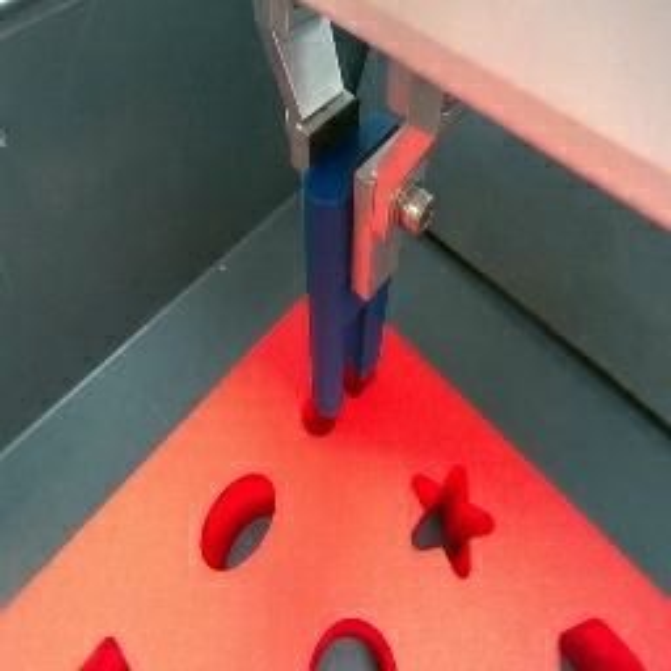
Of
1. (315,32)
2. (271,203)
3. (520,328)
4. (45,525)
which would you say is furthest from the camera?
(271,203)

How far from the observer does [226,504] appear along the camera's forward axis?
19.5cm

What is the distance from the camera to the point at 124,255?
26.4cm

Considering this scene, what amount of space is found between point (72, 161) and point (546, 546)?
28.3cm

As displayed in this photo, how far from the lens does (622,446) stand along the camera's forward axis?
24.8 centimetres

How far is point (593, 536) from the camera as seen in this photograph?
17.8 cm

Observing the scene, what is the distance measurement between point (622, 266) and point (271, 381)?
0.221 meters

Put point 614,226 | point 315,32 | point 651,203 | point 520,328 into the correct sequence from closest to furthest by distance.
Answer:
point 651,203 < point 315,32 < point 614,226 < point 520,328

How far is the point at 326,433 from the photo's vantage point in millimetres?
215

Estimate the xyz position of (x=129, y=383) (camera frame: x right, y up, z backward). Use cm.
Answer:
(-13.1, -2.4, -26.8)

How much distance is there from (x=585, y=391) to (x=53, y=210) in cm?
33.5

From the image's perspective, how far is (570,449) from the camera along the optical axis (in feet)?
0.811

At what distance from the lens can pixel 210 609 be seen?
166 millimetres

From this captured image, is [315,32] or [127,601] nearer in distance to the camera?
[315,32]

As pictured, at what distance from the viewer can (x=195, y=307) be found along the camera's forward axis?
0.968 ft

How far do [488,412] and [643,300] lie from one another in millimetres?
105

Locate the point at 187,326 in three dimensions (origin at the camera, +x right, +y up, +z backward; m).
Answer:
(-0.099, 0.005, -0.288)

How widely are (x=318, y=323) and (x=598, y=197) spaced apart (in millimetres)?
209

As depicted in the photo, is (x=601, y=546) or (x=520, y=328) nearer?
(x=601, y=546)

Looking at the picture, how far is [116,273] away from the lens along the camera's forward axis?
0.866ft

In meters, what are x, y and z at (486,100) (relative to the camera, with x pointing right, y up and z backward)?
(0.027, 0.030, -0.069)

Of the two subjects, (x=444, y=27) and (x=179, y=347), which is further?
(x=179, y=347)

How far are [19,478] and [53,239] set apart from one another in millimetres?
108
